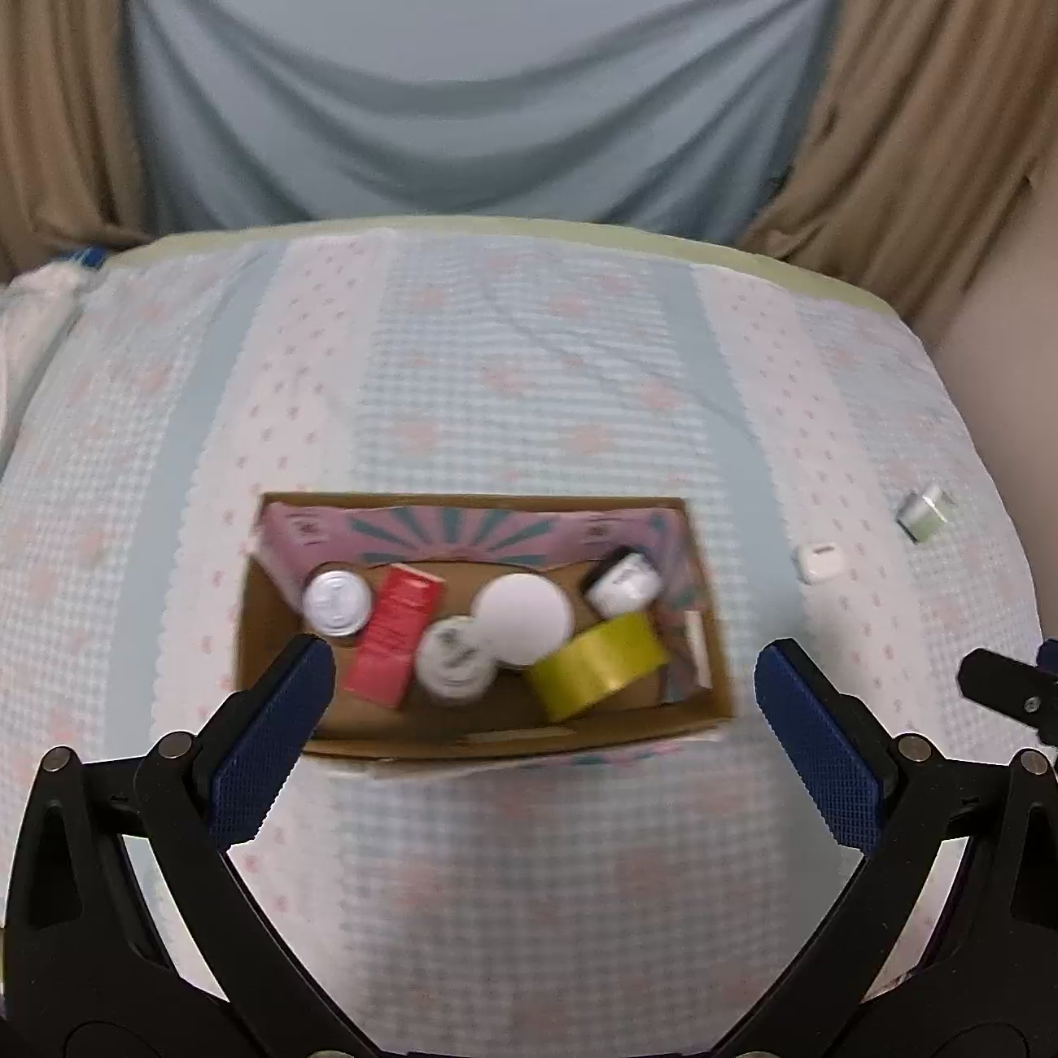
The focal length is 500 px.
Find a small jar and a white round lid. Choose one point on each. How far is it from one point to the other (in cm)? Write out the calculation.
Small jar: pixel (623, 583), depth ≈ 35.7 cm
White round lid: pixel (522, 611), depth ≈ 33.1 cm
Difference across the image ≈ 7.4 cm
Depth difference = 35.7 − 33.1 = 2.6 cm
Total distance = √(difference across the image² + depth difference²) = √(7.4² + 2.6²) = 7.8 cm
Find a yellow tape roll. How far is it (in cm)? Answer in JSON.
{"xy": [599, 664], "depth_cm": 29.9}
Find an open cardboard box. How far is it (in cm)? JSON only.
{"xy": [351, 726], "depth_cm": 31.4}
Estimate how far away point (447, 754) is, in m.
0.253
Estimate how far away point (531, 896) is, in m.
0.269
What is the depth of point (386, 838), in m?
0.275
